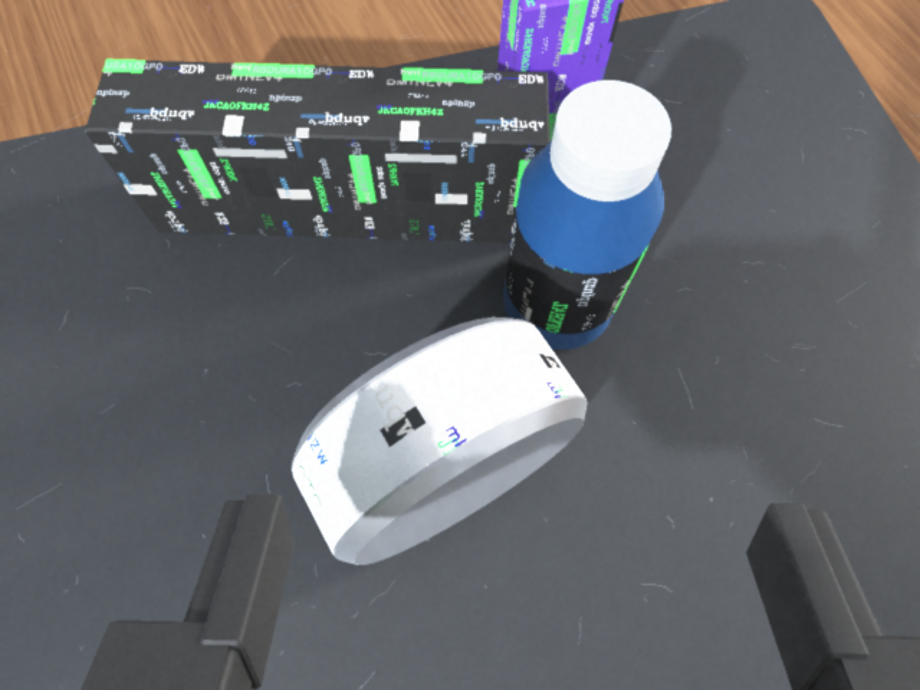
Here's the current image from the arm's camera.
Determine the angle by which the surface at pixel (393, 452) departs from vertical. 69 deg
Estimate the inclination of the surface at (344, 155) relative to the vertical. 0 deg
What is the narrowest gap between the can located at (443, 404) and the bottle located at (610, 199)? 1.8 cm
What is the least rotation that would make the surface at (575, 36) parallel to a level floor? 90 deg
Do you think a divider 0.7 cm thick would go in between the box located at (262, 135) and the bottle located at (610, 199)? no
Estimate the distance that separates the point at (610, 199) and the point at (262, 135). 11.7 cm
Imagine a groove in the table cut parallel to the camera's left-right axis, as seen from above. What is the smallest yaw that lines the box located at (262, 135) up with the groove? 2 deg
